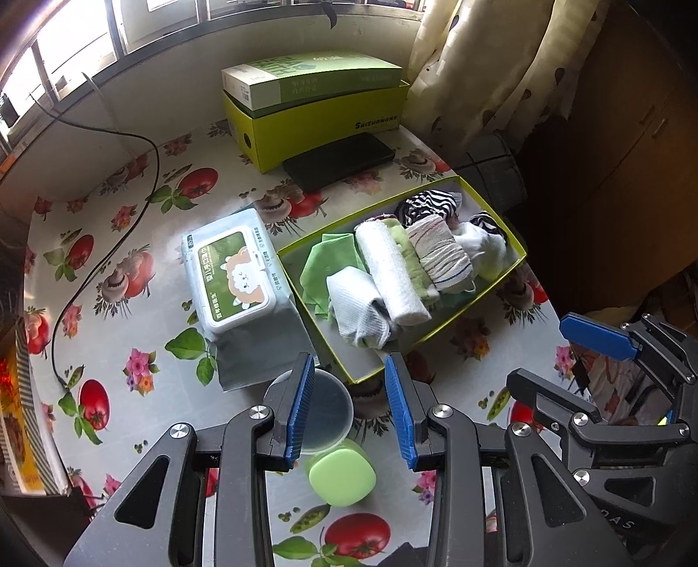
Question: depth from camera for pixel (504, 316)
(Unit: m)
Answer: Approx. 0.301 m

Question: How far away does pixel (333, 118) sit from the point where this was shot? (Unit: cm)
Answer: Approx. 33.4 cm

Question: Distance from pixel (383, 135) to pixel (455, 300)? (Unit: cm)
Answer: Approx. 32.0 cm

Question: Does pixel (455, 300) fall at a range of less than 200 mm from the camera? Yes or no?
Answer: No

